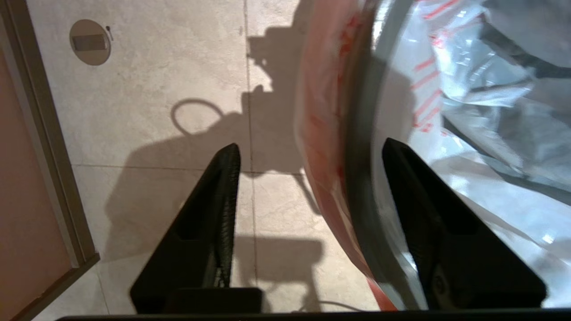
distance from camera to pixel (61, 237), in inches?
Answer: I'd say 18.2 inches.
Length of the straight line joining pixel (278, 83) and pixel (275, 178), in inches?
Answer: Approximately 5.6 inches.
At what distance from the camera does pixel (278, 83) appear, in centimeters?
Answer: Approximately 40.6 centimeters.
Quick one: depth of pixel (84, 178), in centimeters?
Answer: Pixel (84, 178) sits about 48.3 centimeters away.
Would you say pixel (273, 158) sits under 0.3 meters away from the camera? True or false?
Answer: False.
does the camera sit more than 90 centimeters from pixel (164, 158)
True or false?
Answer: False.
